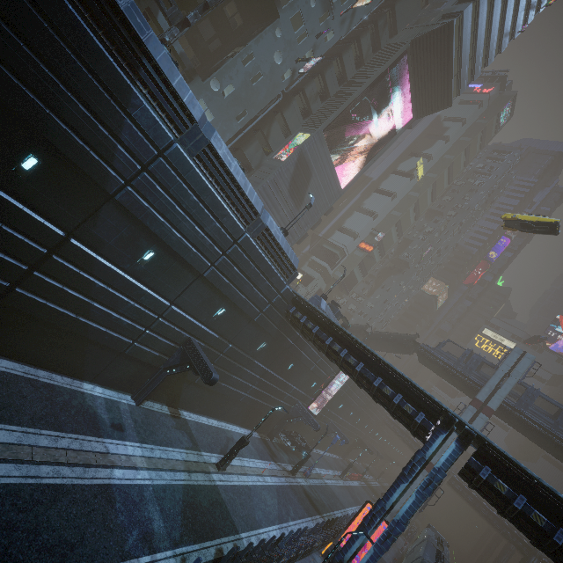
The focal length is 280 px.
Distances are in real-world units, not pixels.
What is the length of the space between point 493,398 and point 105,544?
3790 centimetres

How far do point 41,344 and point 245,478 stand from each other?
51.1 feet

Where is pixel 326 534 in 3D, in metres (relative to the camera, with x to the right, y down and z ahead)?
(3.43, 19.13, 21.30)

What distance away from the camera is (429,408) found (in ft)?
47.4

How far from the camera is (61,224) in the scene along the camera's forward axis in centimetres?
1138

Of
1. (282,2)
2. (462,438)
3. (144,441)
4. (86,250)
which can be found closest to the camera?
(86,250)

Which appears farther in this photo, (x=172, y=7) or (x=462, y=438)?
(x=172, y=7)

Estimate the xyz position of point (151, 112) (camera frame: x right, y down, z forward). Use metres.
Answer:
(-5.21, -6.80, 11.30)

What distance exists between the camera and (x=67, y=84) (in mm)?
9594

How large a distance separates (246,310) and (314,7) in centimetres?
2779

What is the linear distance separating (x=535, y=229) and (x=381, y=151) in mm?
19543

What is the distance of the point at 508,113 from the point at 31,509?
95.2 metres

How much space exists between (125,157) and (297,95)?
25437 millimetres

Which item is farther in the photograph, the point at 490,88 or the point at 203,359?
the point at 490,88

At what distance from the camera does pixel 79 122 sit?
10.2 m

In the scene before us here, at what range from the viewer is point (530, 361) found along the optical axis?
3250 cm

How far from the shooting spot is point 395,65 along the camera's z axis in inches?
2069

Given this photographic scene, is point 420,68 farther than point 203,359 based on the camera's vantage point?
Yes

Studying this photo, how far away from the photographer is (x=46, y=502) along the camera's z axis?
909 centimetres

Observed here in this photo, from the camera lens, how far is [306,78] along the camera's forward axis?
3159 centimetres

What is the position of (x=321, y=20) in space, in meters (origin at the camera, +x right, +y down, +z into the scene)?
(3.75, -24.41, 26.34)

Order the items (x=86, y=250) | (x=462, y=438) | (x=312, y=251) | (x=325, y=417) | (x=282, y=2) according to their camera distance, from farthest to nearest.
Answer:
(x=312, y=251)
(x=325, y=417)
(x=282, y=2)
(x=462, y=438)
(x=86, y=250)

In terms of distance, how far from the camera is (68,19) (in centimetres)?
890
